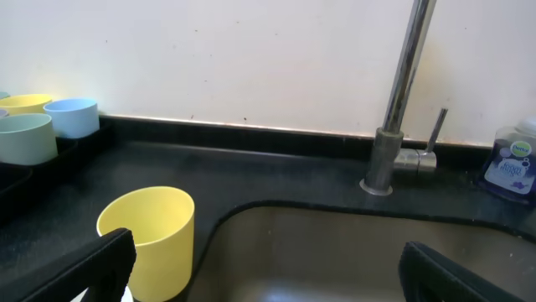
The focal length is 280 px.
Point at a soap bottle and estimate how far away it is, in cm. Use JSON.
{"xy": [507, 179], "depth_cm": 41.0}
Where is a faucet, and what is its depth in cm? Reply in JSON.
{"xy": [391, 158], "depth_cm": 38.3}
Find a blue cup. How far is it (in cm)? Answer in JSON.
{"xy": [73, 112], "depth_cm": 43.8}
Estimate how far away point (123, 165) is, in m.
0.448
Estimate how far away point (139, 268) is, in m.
0.213
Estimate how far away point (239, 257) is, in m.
0.351
